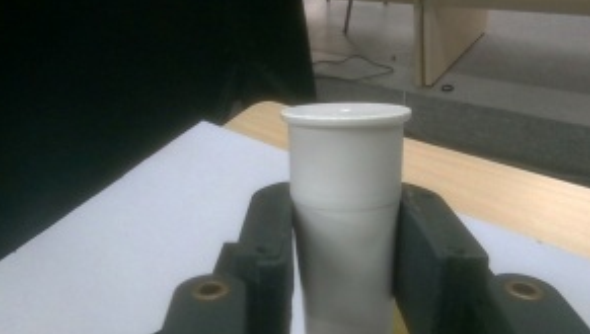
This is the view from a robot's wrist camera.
lens-to-spot at [276, 162] distance - 0.46 meters
straight-line distance the spot at [132, 7] to the spot at [422, 116] - 1.19 meters
the spot at [422, 116] depth estimate - 1.71 meters
estimated depth of the spot at [142, 221] - 0.43 meters
